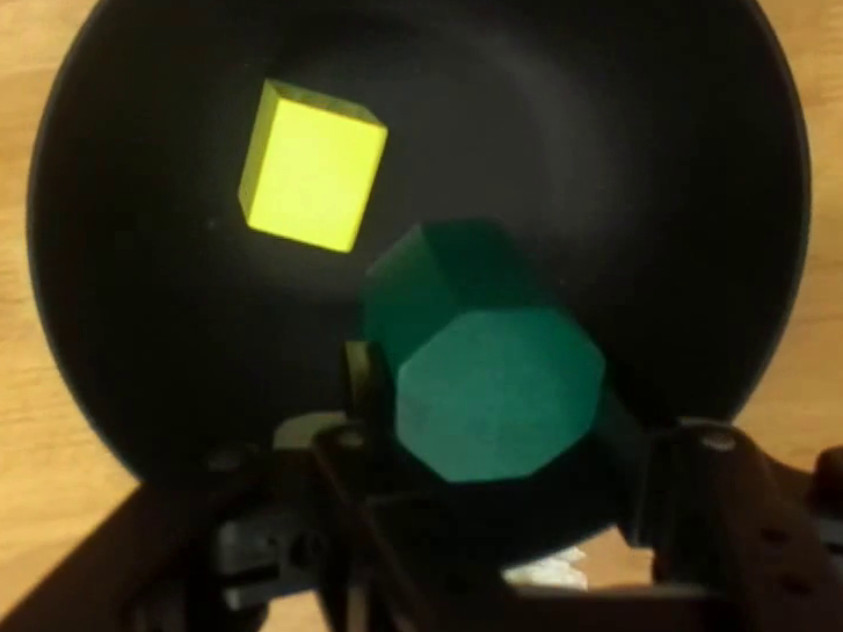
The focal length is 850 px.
1. Told to pick the object farther left in the photo, which should the robot choose: the yellow block seen at (x=315, y=146) or the green block seen at (x=496, y=367)?
the yellow block
2. Starting your eye at the yellow block seen at (x=315, y=146) in the image and moving it to the green block seen at (x=496, y=367), does your gaze move left or right?
right
3. Suppose we store range-from-camera for the green block seen at (x=496, y=367) and the yellow block seen at (x=315, y=146). Which gets the maximum of the two ranges, the green block seen at (x=496, y=367) or the yellow block seen at (x=315, y=146)?
the yellow block
